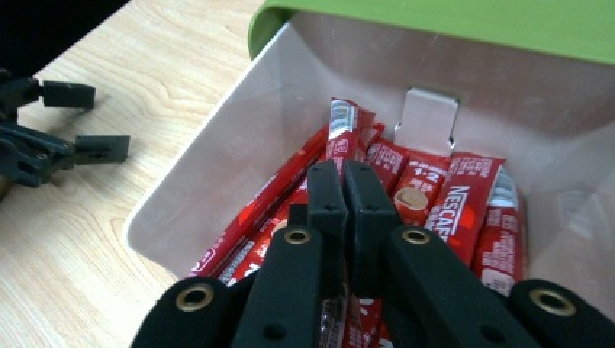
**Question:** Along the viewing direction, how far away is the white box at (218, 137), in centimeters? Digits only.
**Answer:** 12.7

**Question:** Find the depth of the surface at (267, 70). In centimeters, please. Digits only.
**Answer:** 13.9

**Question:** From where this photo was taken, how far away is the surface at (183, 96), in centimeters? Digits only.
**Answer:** 30.7

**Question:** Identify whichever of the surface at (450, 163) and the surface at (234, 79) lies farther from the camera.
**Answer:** surface at (234, 79)

